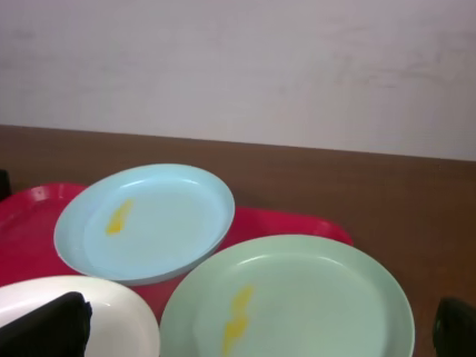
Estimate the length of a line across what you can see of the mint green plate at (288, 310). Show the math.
Physical span ≈ 18.5 cm
Opposite edges: (166, 308), (409, 308)
Apparent span = 409 − 166 = 243 px
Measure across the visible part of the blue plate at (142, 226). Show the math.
Physical span ≈ 18.4 cm
Opposite edges: (55, 247), (233, 203)
Apparent span = √((233 − 55)² + (247 − 203)²) = 183 px
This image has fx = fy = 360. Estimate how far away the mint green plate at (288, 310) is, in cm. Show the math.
Depth = focal length × physical span / apparent span = 360 × 18.5 / 243 = 27.4 cm
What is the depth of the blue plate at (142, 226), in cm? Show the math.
Depth = focal length × physical span / apparent span = 360 × 18.4 / 183 = 36.2 cm
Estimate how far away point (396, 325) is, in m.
0.261
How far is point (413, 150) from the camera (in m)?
0.604
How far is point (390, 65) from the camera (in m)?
0.549
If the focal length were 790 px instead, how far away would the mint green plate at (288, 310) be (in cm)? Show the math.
Depth = focal length × physical span / apparent span = 790 × 18.5 / 243 = 60.1 cm
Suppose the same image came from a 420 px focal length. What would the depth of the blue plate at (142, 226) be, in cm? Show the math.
Depth = focal length × physical span / apparent span = 420 × 18.4 / 183 = 42.2 cm
